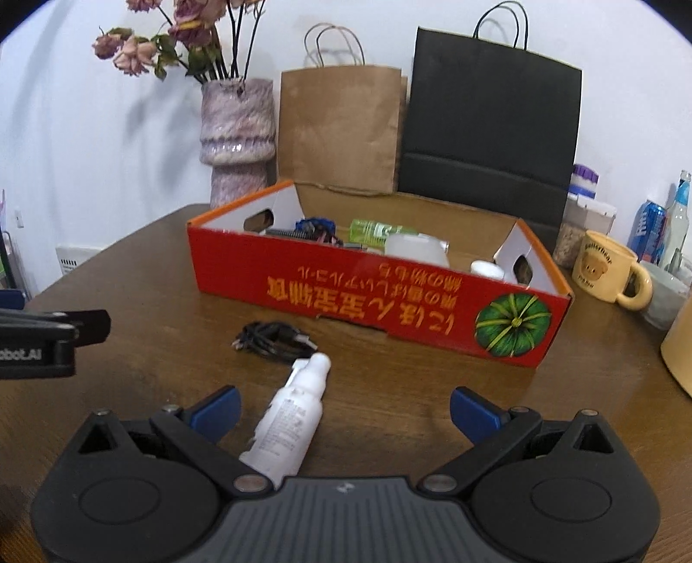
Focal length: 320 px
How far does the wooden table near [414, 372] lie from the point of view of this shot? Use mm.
226 mm

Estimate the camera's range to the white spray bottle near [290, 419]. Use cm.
15.4 cm

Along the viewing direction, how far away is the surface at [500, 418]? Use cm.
9.2 cm

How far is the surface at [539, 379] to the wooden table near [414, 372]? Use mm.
107 mm

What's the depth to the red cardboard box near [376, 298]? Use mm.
241 mm

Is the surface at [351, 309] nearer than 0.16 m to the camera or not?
no

